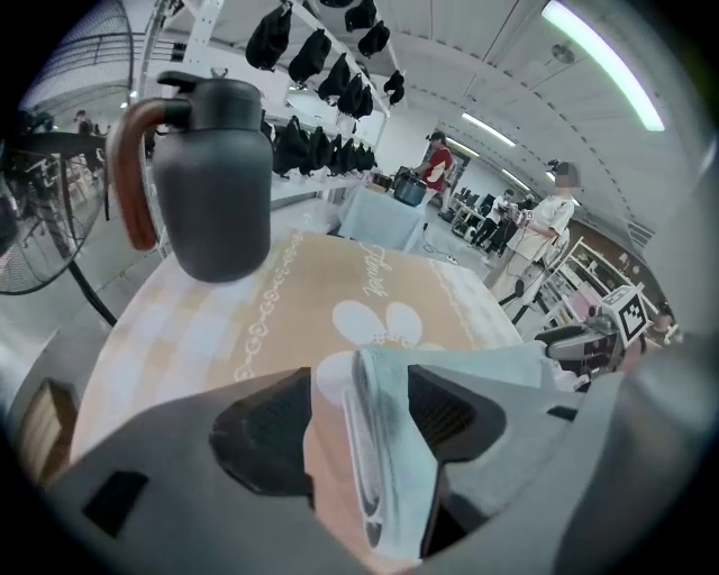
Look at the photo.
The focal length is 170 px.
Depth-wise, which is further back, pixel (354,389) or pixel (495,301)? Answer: Pixel (495,301).
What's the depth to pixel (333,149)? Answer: 925 mm.
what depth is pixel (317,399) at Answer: 135 mm.
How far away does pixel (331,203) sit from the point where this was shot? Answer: 2217 mm.
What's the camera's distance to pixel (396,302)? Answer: 262 mm.
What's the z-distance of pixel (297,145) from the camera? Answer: 578 mm.
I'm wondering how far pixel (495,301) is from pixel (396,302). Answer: 327 mm.
